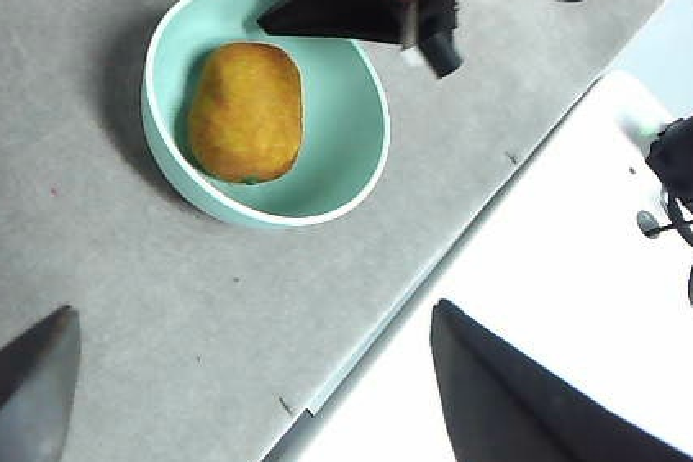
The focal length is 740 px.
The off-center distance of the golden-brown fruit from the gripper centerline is 5 mm left.
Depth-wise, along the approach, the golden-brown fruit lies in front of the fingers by 215 mm.
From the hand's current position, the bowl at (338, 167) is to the right.
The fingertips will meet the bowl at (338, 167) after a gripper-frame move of 38 mm right, 65 mm down and 228 mm forward.
